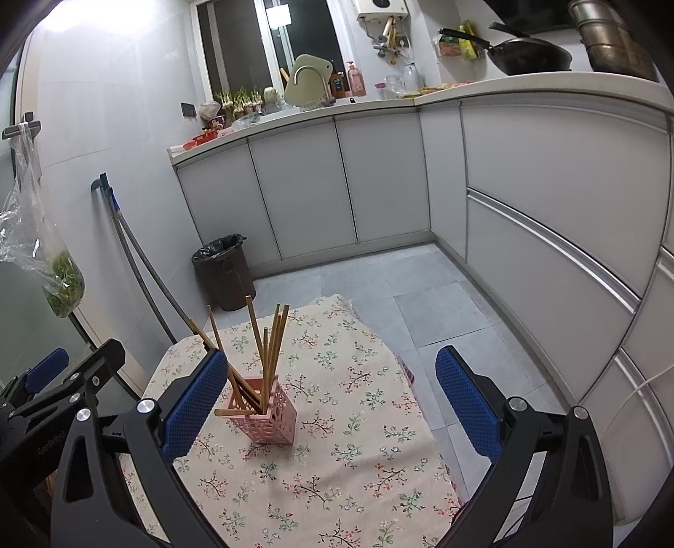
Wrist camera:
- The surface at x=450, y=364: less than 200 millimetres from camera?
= yes
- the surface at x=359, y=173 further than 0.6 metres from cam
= yes
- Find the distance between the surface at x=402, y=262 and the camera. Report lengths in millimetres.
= 1256
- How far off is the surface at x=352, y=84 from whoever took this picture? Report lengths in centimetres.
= 133.9
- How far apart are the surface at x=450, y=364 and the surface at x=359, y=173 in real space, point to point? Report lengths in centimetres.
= 117.7
